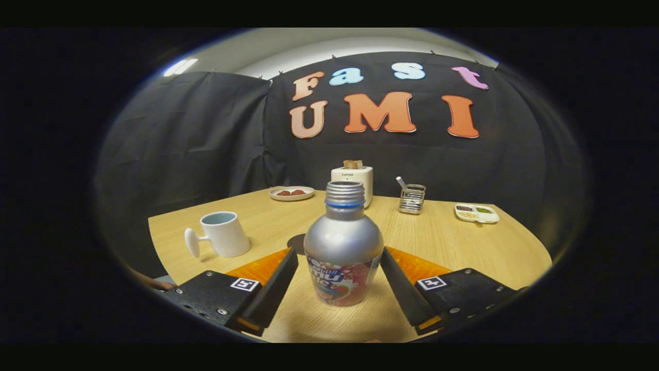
The direct distance between the bottle at pixel column 343, row 247 and the spot at pixel column 211, row 260 works out to twenty-five centimetres.
From the viewpoint of this photo, the white toaster at pixel column 360, row 178 is fifty-one centimetres away.
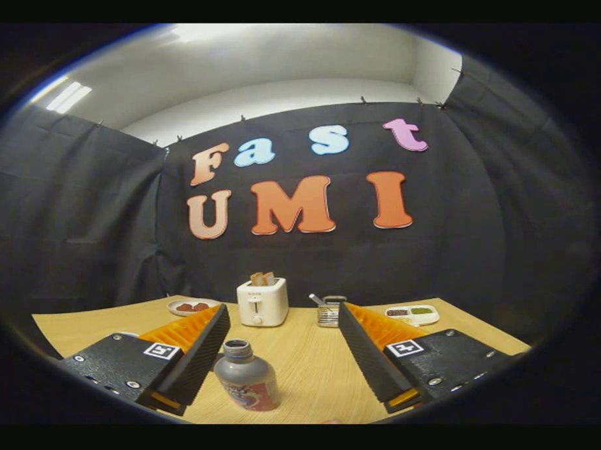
The direct distance between the white toaster at pixel column 262, row 302 and the spot at pixel column 107, row 205 works out to ninety-four centimetres.
From the viewpoint of this photo, the small uncapped grey plastic bottle at pixel column 247, row 376 is eighteen centimetres away.
